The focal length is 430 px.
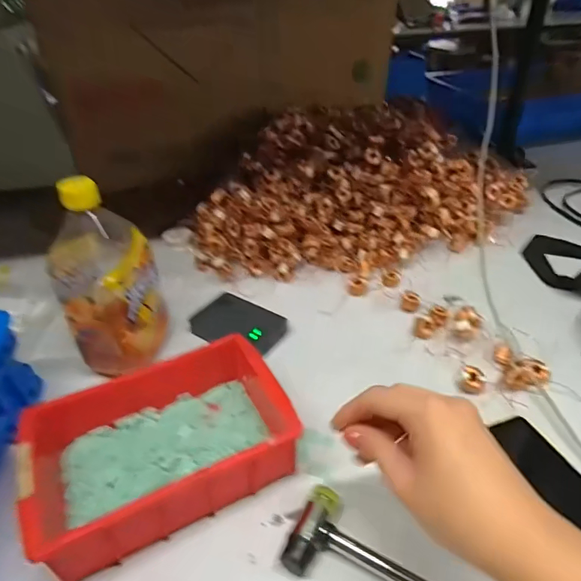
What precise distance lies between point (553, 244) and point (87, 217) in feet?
2.000

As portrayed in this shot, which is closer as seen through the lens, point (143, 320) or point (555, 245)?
point (143, 320)

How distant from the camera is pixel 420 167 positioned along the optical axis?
630 millimetres

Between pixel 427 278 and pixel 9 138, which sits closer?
pixel 427 278

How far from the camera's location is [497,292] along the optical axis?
22.09 inches

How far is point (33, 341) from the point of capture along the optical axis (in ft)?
1.823

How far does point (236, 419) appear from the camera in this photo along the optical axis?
0.404 metres

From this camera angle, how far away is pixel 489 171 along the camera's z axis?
712mm

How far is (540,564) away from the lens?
0.196 m

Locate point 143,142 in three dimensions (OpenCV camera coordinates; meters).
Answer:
(-0.263, -0.265, 0.779)

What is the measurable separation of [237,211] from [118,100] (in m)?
0.328

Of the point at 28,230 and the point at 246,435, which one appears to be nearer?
the point at 246,435

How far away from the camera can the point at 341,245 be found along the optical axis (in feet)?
2.052

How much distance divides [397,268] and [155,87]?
0.541 metres

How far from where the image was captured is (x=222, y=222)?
611 mm

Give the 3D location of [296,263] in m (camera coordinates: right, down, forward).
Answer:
(0.008, -0.037, 0.606)

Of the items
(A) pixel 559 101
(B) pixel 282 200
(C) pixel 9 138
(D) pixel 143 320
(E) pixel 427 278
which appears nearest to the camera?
(D) pixel 143 320

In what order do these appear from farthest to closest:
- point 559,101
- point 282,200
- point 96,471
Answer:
1. point 559,101
2. point 282,200
3. point 96,471

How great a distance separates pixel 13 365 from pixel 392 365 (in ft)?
1.242

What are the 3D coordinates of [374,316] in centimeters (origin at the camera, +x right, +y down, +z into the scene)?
(10.2, 3.2, 52.8)

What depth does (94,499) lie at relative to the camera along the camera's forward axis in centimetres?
35.6

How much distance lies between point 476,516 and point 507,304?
15.22 inches

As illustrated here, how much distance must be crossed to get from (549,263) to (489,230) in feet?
0.340
